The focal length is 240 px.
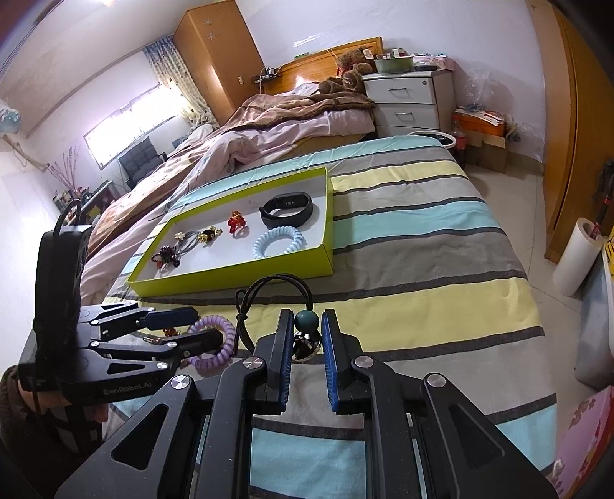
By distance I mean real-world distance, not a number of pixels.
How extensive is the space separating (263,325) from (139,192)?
1.614 metres

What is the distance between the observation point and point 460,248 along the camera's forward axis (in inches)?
6.55

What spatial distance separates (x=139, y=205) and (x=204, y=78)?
2166 mm

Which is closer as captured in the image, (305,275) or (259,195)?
(305,275)

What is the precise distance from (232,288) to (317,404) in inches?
5.58

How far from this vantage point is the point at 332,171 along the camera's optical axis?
13.21 inches

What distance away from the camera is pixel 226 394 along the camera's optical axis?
0.197 feet

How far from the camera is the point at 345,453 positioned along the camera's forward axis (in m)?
0.099

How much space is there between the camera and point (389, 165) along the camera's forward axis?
0.297 m

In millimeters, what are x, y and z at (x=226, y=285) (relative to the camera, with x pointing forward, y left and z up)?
(222, 77, -27)

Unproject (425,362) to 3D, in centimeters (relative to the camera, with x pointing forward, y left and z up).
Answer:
(12.3, -7.5, -6.5)

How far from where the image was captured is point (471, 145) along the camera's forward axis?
967mm

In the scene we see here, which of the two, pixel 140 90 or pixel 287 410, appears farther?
pixel 140 90

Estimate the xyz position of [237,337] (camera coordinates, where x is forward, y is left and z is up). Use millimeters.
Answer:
(180, 55, -65)

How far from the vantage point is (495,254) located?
149 millimetres

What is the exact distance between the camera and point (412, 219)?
21.2 cm

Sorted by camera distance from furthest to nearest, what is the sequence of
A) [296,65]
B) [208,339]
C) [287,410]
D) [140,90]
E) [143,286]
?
[140,90], [296,65], [143,286], [208,339], [287,410]

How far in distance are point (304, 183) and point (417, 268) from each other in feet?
0.612

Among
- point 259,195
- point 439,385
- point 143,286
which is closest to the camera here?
point 439,385

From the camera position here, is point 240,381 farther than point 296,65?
No

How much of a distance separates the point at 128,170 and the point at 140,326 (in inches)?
111.13

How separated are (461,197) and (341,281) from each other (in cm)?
16.1

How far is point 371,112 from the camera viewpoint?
109.5 cm
